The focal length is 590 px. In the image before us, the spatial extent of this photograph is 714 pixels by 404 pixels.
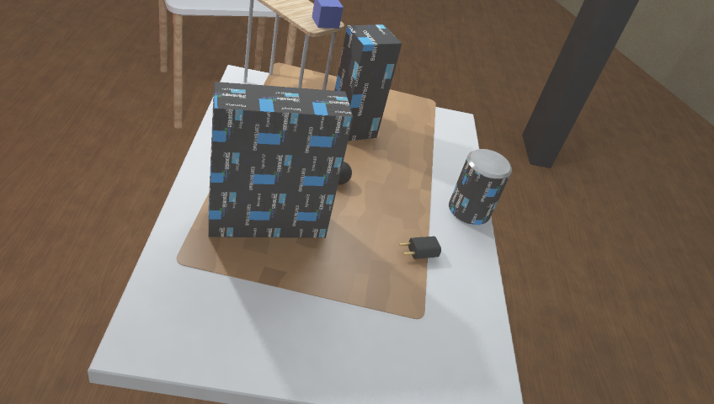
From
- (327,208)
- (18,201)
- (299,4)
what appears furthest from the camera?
(18,201)

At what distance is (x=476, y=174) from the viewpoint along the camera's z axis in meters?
0.929

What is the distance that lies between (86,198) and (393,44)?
1.208 meters

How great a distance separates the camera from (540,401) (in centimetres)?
156.5

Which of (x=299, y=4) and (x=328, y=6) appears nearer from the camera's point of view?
(x=328, y=6)

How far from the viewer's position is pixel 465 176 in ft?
3.121

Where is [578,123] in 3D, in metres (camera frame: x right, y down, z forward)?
(1.019, -0.362, 2.729)

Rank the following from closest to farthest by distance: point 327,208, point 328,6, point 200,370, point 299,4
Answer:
point 200,370
point 327,208
point 328,6
point 299,4

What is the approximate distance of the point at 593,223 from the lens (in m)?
2.185

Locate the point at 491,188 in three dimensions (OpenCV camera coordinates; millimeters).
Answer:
(211, -22, 935)

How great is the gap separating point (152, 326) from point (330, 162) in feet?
1.005

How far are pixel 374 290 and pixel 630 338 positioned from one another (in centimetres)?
127.5

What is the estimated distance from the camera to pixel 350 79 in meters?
1.027

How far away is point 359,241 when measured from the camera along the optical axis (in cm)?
91.1

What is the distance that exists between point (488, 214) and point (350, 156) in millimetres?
266

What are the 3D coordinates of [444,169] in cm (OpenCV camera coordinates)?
(16.2, -6.0, 109.7)

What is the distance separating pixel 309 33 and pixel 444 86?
183.8cm

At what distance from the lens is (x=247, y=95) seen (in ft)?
2.452

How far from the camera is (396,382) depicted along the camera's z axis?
2.428 ft

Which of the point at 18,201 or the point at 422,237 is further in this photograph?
the point at 18,201

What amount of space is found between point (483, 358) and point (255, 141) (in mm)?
415

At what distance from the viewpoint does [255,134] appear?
0.748m

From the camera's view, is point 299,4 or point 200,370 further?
point 299,4
